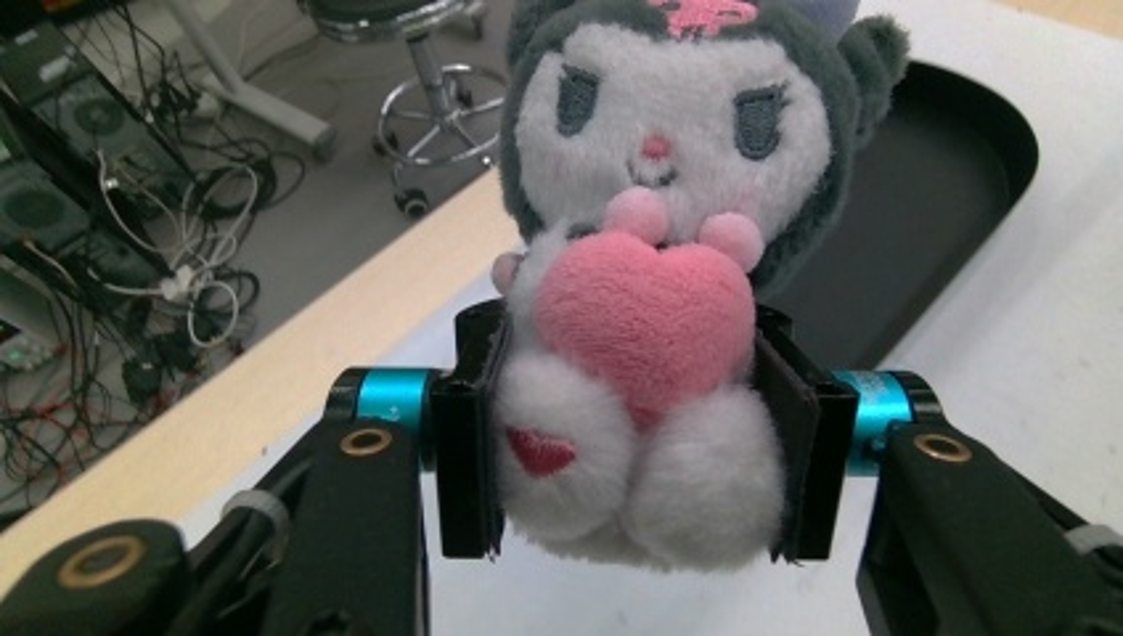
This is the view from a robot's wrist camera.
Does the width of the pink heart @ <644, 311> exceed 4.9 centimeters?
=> no
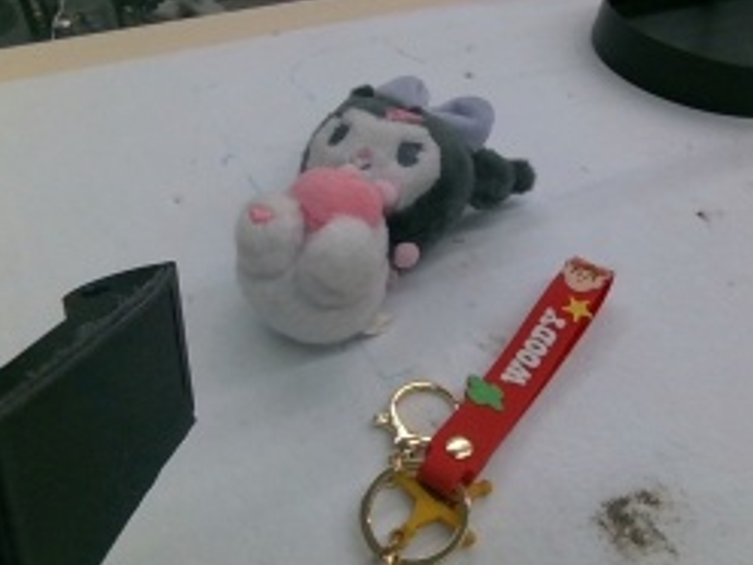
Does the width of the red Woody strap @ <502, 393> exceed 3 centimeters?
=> no
